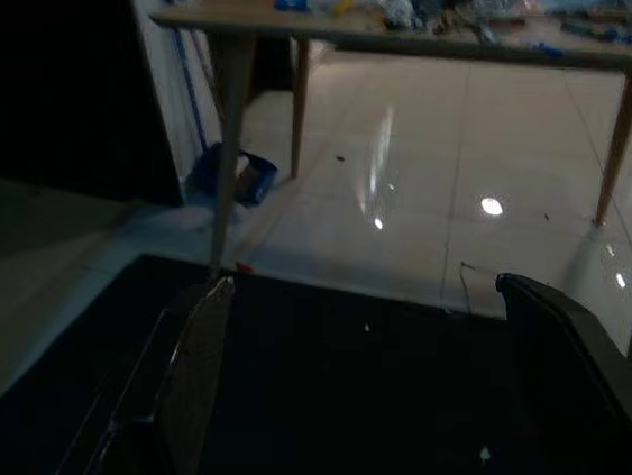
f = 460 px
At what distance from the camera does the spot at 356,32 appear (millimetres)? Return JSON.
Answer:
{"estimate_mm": 766}
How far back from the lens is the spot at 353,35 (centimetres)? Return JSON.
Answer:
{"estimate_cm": 76.8}
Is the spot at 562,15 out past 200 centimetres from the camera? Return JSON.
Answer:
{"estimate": false}
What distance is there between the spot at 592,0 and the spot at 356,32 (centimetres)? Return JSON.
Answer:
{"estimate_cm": 43.3}
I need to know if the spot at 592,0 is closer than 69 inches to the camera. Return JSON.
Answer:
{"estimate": true}
